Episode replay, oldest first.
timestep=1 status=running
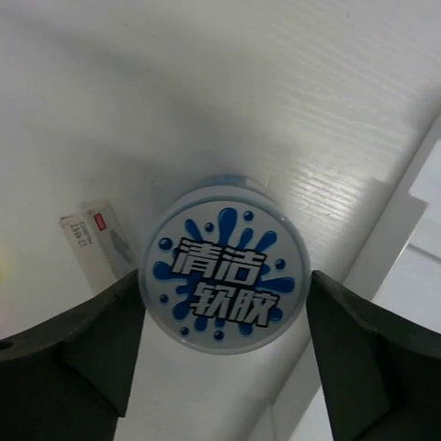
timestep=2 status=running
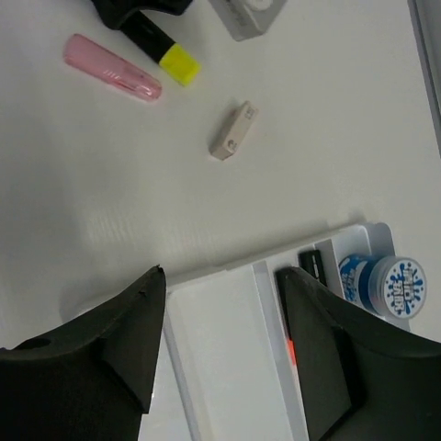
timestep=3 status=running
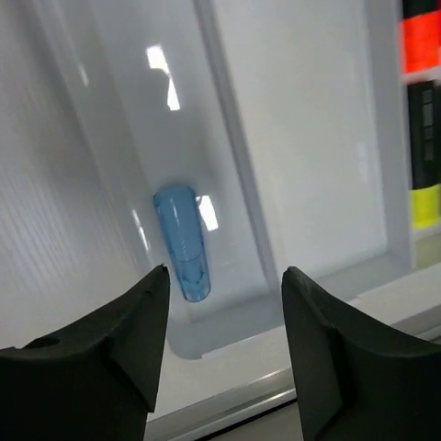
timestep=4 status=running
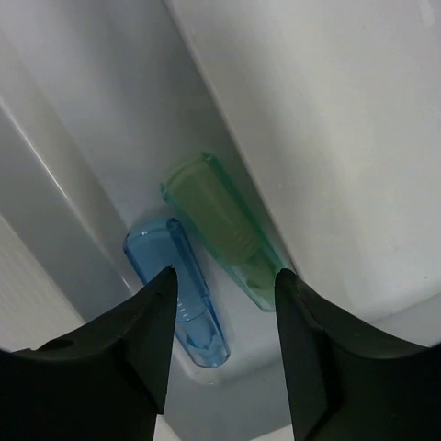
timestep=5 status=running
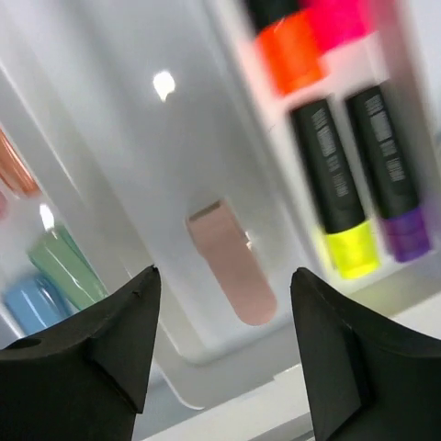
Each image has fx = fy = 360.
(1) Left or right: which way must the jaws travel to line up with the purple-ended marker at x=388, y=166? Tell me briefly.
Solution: Relative to my fingers, the purple-ended marker at x=388, y=166 is on my right.
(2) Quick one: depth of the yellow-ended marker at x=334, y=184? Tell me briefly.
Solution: Relative to the camera, the yellow-ended marker at x=334, y=184 sits at a depth of 8 inches.
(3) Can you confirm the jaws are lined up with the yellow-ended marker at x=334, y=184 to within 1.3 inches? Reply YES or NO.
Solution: NO
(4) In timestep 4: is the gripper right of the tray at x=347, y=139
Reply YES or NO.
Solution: NO
